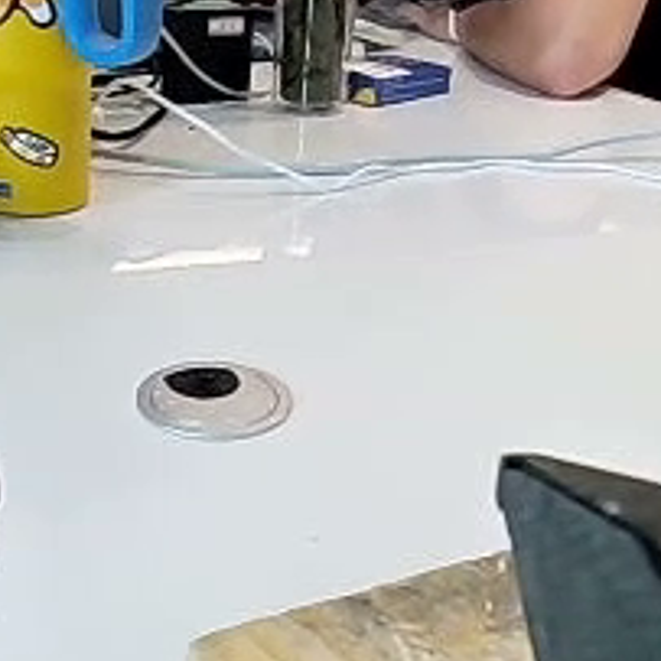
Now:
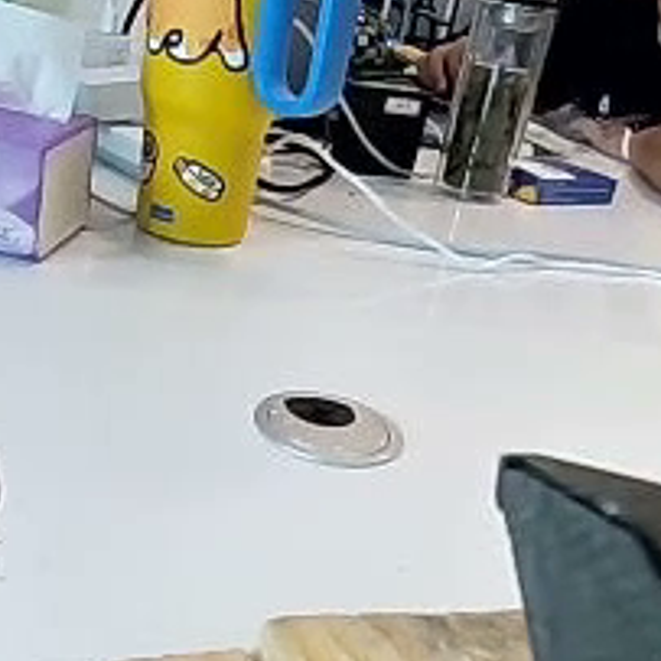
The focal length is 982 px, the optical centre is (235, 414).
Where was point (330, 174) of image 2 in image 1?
[164, 112]
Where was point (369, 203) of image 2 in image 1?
[209, 137]
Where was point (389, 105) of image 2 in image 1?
[212, 27]
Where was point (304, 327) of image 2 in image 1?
[171, 288]
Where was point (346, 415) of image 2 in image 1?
[230, 380]
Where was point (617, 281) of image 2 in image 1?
[468, 177]
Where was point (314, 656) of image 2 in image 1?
out of view
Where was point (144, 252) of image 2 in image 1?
out of view
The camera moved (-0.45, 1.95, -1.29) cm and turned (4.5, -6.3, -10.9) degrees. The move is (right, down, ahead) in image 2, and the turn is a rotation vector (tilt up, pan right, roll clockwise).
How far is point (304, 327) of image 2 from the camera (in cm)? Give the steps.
Same point in image 1: (171, 288)
Lens distortion: small
Corrected for the turn = (171, 288) rotated by (-4.5, 6.3, 10.9) degrees = (296, 366)
Shift in y = 366 - 327 = 39 px
Pixels from centre = 366 - 414 = -48 px
Depth = (focal length · move down - pixels from centre · move ahead) / shift = (982 · 1.95 - (-48) · (-1.29)) / 39 = (1914.9 - 61.92) / 39 = 1852.98 / 39 = 47.5 cm
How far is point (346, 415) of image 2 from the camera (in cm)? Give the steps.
Same point in image 1: (230, 380)
Lens distortion: small
Corrected for the turn = (230, 380) rotated by (-4.5, 6.3, 10.9) degrees = (337, 467)
Shift in y = 467 - 415 = 52 px
Pixels from centre = 467 - 414 = 53 px
Depth = (focal length · move down - pixels from centre · move ahead) / shift = (982 · 1.95 - 53 · (-1.29)) / 52 = (1914.9 - (-68.37)) / 52 = 1983.27 / 52 = 38.1 cm
